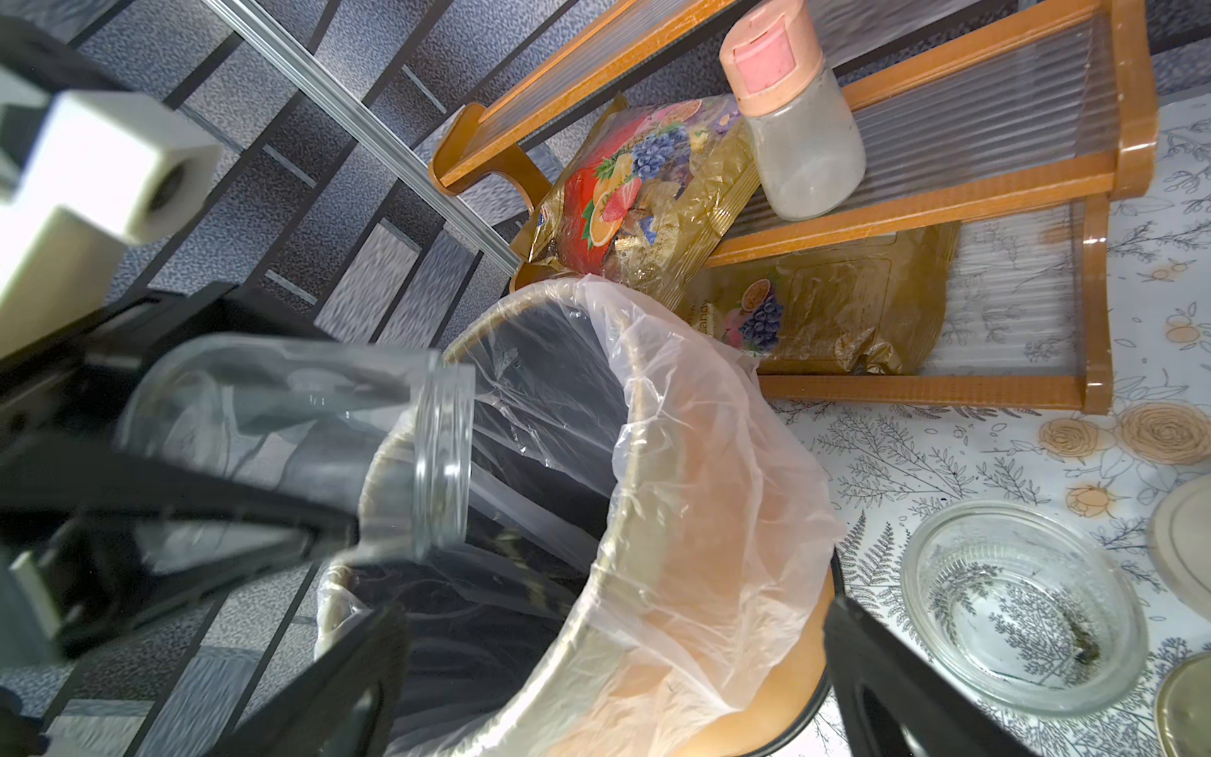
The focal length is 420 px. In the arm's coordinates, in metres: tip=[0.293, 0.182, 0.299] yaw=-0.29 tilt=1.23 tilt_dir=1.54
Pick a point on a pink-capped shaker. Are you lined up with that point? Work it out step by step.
Pink-capped shaker: pixel (792, 117)
Going straight down, the gripper lands at: (876, 708)
Gap right in the image: about 0.086 m (measured parallel to the ground, though from here the point appears left of the landing spot)
Gap up in the image: about 0.250 m
Image right, in the arm's axes = (cos(yaw), sin(yaw)) = (cos(-0.29), sin(-0.29)) = (0.958, -0.286)
Image up, in the arm's axes = (-sin(yaw), cos(yaw)) = (0.286, 0.958)
Move = gap right * image right + gap up * image up = 0.086 * (0.958, -0.286) + 0.250 * (0.286, 0.958) = (0.154, 0.215) m
Target = tip + move = (0.293, 0.182) + (0.154, 0.215) = (0.447, 0.397) m
Length of the move = sqrt(0.154^2 + 0.215^2) = 0.264 m
Lined up (within 0.02 m)? 0.264 >= 0.02, so no
